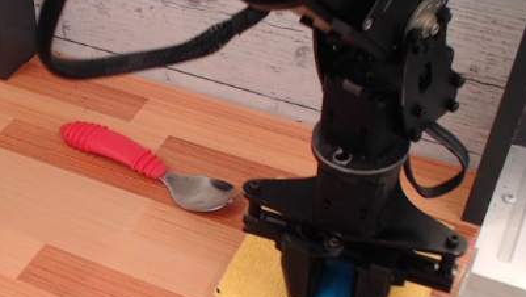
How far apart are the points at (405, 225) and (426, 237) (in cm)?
1.1
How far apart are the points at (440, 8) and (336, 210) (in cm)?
10.2
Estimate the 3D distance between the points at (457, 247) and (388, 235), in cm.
2.9
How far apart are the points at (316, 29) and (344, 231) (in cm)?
9.8
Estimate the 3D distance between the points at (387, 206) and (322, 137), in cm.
5.7
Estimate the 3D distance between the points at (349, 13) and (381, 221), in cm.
12.9
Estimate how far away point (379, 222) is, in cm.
35.8
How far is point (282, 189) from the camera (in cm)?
37.6
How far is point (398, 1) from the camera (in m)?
0.256
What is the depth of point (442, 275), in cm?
35.9
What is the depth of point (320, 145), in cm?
32.9
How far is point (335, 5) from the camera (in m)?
0.242
